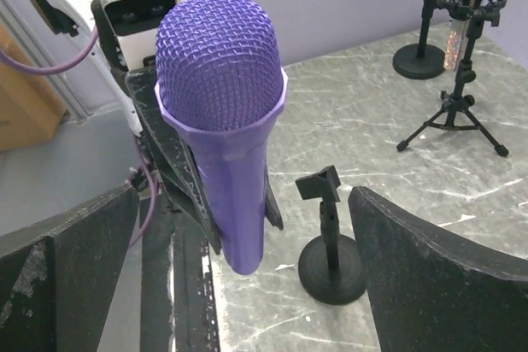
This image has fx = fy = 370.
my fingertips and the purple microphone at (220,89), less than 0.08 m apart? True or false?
True.
